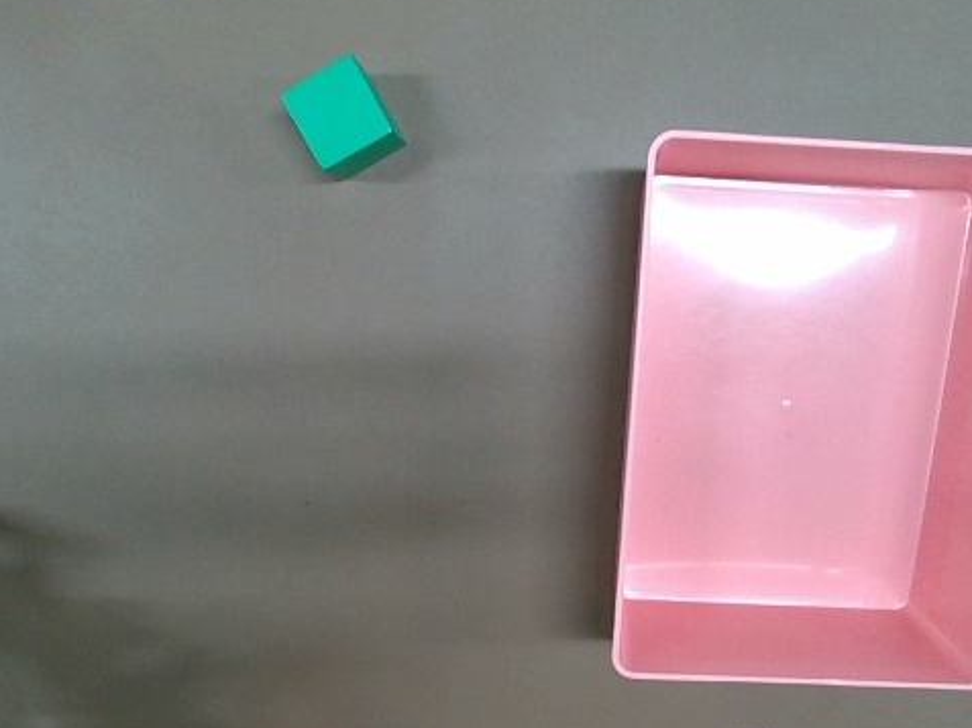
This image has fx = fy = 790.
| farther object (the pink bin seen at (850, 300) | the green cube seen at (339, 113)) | pink bin |
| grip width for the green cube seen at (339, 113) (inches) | 2 |
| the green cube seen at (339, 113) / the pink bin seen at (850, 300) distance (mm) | 349 |
